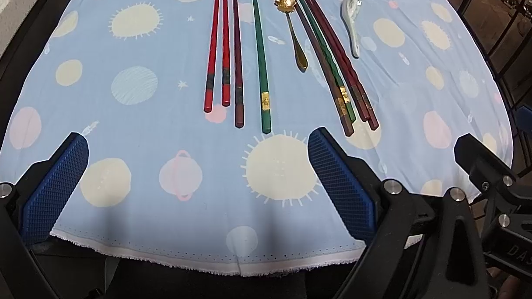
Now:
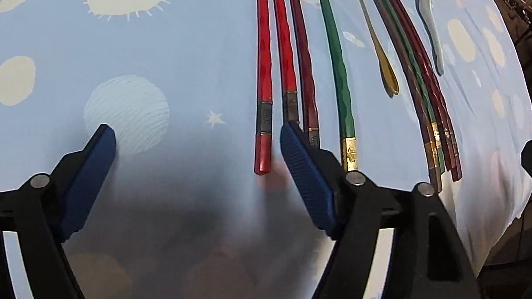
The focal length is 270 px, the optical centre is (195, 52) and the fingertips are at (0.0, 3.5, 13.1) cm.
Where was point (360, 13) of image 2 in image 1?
[285, 24]
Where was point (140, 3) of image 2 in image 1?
[143, 29]
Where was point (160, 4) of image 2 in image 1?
[154, 29]
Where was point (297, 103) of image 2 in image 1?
[230, 75]
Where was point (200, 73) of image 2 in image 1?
[175, 63]
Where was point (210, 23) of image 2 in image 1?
[182, 38]
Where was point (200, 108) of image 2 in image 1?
[175, 79]
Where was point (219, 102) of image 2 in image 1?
[185, 76]
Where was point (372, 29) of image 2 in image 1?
[293, 33]
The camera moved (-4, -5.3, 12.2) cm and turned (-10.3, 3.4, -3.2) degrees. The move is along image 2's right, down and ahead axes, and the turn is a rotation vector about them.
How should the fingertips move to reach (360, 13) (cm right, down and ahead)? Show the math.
Match in image 1: (285, 24)
Lens distortion: too large to triangulate
Estimated depth ≈ 18.6 cm
Right of the camera ≈ 13.2 cm
Down from the camera ≈ -3.1 cm
Offset = (right, down, depth) − fingertips = (13.2, -3.1, 18.6) − (0.0, 3.5, 13.1) = (13.2, -6.6, 5.5) cm
Would closing now pinch that exact spot? no
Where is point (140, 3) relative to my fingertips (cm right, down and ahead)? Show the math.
Match in image 1: (143, 29)
Lens distortion: small
With the camera's turn undone = (143, 29) rotated by (10.3, -3.4, 3.2) degrees = (127, -25)
Disparity in y = -25 − 3 = -28 px
Pixels from centre = -25 − 52 = -77 px
Depth = (focal length × move down − pixels from centre × move ahead) / disparity = (270 × (-5.3) − (-77) × 12.2) / (-28) = (-1431 − (-939.4)) / (-28) = -491.6 / (-28) = 17.6 cm
Right of the camera ≈ -3.7 cm
Down from the camera ≈ -3.3 cm
Offset = (right, down, depth) − fingertips = (-3.7, -3.3, 17.6) − (0.0, 3.5, 13.1) = (-3.7, -6.8, 4.5) cm
Would closing now pinch that exact spot? no
